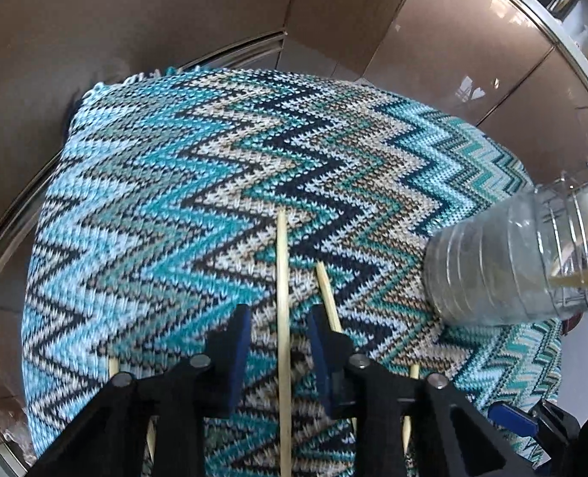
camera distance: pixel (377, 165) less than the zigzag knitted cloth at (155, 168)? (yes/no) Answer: No
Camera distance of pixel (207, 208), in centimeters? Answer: Roughly 15cm.
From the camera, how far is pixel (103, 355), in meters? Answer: Depth: 0.11m.
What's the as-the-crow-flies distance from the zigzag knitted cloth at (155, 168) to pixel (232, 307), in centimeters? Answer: roughly 10cm
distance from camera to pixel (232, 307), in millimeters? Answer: I'd estimate 134mm.
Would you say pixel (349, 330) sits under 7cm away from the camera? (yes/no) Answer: No
